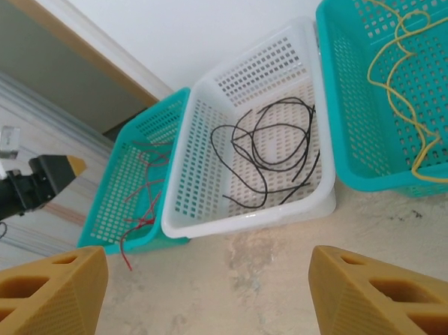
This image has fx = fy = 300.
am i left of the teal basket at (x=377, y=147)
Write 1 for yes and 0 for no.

1

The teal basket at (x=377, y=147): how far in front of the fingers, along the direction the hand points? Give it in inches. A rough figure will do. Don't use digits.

Ten inches

